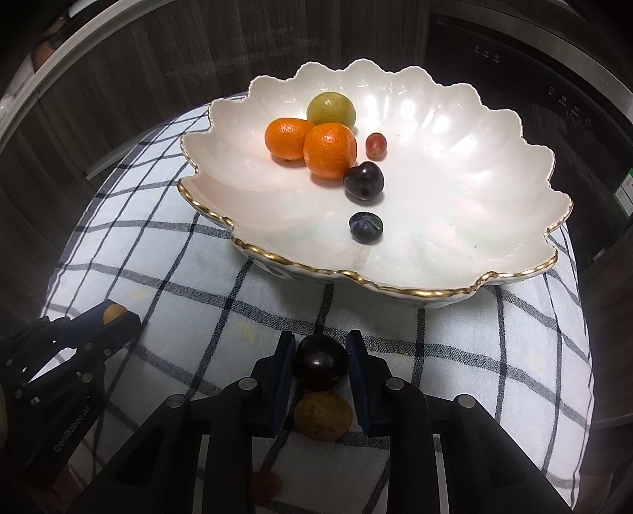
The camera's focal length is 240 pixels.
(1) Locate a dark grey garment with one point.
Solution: I'd need a view that shows the dark grey garment, and this one doesn't.
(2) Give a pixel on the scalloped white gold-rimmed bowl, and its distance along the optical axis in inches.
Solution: x=455, y=222, 6.1 inches
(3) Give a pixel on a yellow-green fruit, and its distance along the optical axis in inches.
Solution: x=331, y=110, 7.2 inches
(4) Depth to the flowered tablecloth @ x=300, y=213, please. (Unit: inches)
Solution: I'd need a view that shows the flowered tablecloth, and this one doesn't.
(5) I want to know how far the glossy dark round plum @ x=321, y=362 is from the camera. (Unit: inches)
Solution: ~4.2 inches
